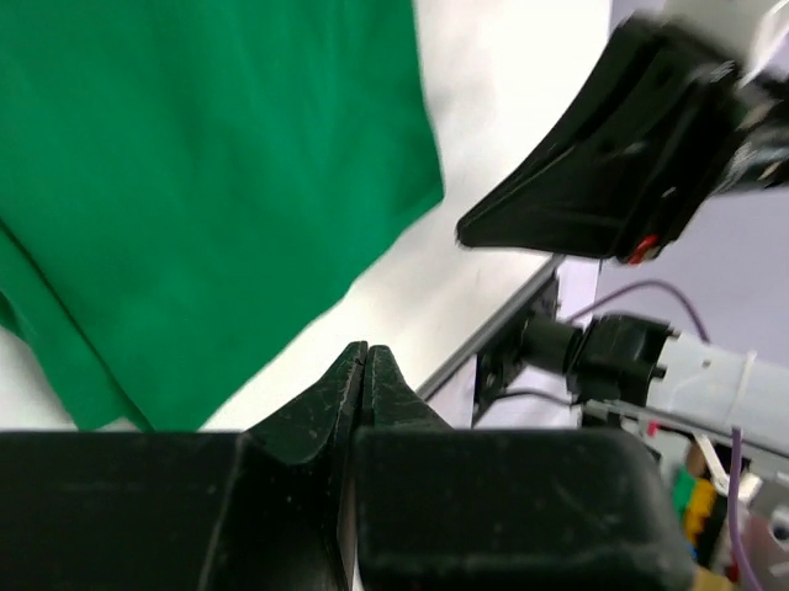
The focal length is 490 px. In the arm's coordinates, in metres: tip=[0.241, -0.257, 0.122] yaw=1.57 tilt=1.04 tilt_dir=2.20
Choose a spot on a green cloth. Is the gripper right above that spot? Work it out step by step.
Green cloth: at (212, 159)
Going straight down, the gripper lands at: (217, 303)
Gap right in the picture ≈ 0.008 m
Gap up in the picture ≈ 0.055 m
Picture right, in the arm's axes = (cos(yaw), sin(yaw)) = (cos(1.57), sin(1.57)) = (0.001, 1.000)
Picture up, in the arm's axes = (-sin(yaw), cos(yaw)) = (-1.000, 0.001)
Move = gap right * picture right + gap up * picture up = 0.008 * (0.001, 1.000) + 0.055 * (-1.000, 0.001) = (-0.055, 0.008) m
New position = tip + move = (0.241, -0.257) + (-0.055, 0.008) = (0.186, -0.249) m
Distance to move = sqrt((-0.055)^2 + 0.008^2) = 0.056 m
Lined up (within 0.02 m)? 0.056 >= 0.02, so no
